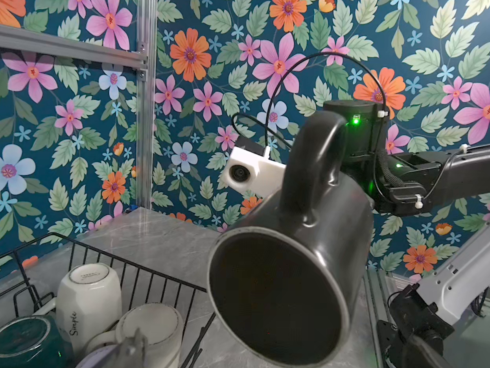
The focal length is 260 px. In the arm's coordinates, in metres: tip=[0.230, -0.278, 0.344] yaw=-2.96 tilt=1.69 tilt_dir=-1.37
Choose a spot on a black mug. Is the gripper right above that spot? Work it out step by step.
Black mug: at (291, 282)
Where the gripper would land: below the picture
Gap right in the picture ≈ 0.008 m
Gap up in the picture ≈ 0.030 m
Picture right, in the arm's axes = (cos(yaw), sin(yaw)) = (cos(-2.96), sin(-2.96)) = (-0.984, -0.181)
Picture up, in the arm's axes = (-sin(yaw), cos(yaw)) = (0.181, -0.984)
Move = gap right * picture right + gap up * picture up = 0.008 * (-0.984, -0.181) + 0.030 * (0.181, -0.984) = (-0.002, -0.031) m
New position = tip + move = (0.230, -0.278) + (-0.002, -0.031) = (0.228, -0.309) m
Length of the move = sqrt((-0.002)^2 + (-0.031)^2) = 0.031 m
Lined up (within 0.02 m)? 0.031 >= 0.02, so no
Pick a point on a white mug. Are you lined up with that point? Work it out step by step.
White mug: at (152, 339)
Where the gripper would land: below the picture
Gap right in the picture ≈ -0.116 m
Gap up in the picture ≈ 0.190 m
Picture right, in the arm's axes = (cos(yaw), sin(yaw)) = (cos(-2.96), sin(-2.96)) = (-0.984, -0.181)
Picture up, in the arm's axes = (-sin(yaw), cos(yaw)) = (0.181, -0.984)
Move = gap right * picture right + gap up * picture up = -0.116 * (-0.984, -0.181) + 0.190 * (0.181, -0.984) = (0.149, -0.166) m
New position = tip + move = (0.230, -0.278) + (0.149, -0.166) = (0.379, -0.444) m
Length of the move = sqrt(0.149^2 + (-0.166)^2) = 0.223 m
Lined up (within 0.02 m)? 0.223 >= 0.02, so no
